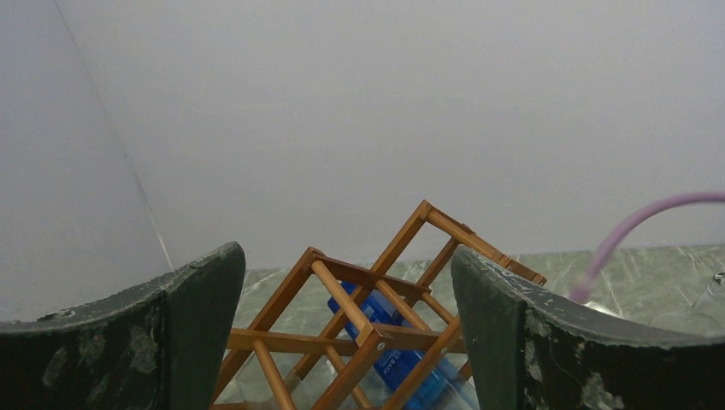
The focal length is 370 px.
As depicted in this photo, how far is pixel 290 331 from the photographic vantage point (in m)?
0.58

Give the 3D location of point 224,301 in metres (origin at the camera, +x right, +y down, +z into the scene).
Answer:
(-0.046, 0.032, 0.124)

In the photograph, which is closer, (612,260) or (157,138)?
(157,138)

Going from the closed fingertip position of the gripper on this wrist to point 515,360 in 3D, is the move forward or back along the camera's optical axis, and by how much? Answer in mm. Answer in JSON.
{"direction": "back", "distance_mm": 59}

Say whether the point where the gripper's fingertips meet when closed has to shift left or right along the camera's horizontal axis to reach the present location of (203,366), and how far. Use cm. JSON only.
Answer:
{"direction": "left", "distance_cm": 4.1}

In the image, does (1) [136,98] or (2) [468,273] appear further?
(1) [136,98]

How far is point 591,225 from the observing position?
2.239 feet

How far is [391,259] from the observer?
453mm

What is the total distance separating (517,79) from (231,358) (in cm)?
52.7

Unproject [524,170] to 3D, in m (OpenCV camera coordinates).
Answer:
(0.274, -0.062, 0.618)

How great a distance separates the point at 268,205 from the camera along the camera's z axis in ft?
2.10

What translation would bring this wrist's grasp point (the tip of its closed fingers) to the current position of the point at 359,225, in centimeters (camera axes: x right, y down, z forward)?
(0.2, 1.6, 52.0)

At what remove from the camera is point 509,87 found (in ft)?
1.79

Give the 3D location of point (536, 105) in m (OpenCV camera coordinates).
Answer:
(0.267, -0.156, 0.559)

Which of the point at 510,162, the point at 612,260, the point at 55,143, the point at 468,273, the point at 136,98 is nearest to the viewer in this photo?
the point at 468,273

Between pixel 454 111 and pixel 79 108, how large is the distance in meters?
0.52

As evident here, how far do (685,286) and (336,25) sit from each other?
0.71 m

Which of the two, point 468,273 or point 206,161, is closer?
point 468,273

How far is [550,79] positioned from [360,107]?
0.928 feet

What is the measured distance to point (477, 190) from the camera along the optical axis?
0.64 meters

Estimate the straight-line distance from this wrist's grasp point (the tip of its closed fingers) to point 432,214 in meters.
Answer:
0.30

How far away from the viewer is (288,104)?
1.805 feet

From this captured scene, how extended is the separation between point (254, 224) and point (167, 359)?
0.59 m

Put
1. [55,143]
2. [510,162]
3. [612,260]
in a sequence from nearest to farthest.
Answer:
[55,143], [510,162], [612,260]

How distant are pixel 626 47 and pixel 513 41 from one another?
164 millimetres

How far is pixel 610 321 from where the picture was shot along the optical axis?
0.08 m

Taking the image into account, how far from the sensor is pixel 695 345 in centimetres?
4.4
